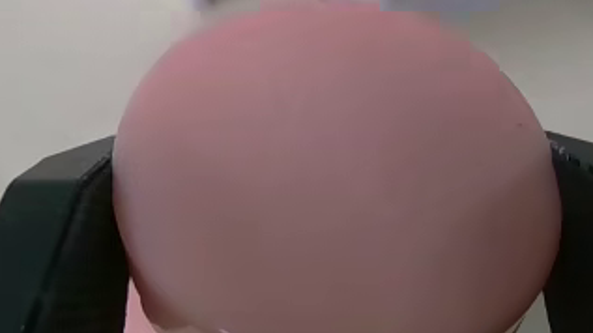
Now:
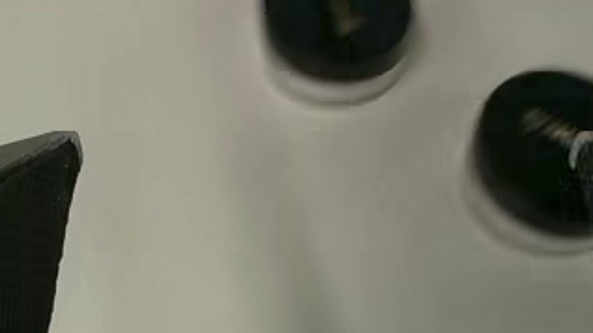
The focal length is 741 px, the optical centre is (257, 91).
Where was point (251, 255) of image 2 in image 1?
out of view
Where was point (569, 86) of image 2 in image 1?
out of view
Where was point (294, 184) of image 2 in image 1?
out of view
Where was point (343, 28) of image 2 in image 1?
out of view
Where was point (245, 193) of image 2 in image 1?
out of view
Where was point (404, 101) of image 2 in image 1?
out of view
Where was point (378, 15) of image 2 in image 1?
out of view
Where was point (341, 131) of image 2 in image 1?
out of view
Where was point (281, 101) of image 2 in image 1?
out of view
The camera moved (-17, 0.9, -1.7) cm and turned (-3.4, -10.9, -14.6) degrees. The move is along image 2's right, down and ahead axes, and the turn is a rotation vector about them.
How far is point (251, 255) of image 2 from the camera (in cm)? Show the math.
Match in image 1: out of view, so can't triangulate
Estimated depth ~ 21.8 cm
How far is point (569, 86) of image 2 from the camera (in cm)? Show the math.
Match in image 1: out of view, so can't triangulate
Estimated depth ~ 22.0 cm
